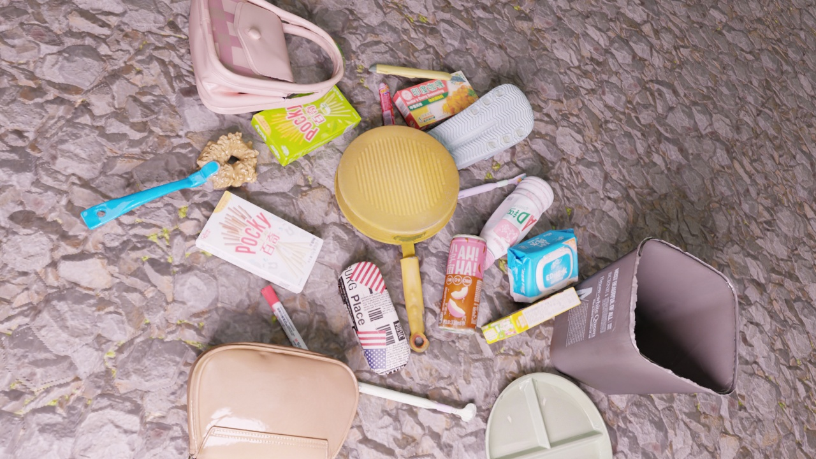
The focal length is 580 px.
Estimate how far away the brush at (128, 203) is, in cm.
78.9
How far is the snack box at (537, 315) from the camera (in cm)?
92.5
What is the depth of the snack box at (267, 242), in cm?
82.1
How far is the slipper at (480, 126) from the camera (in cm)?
102.7
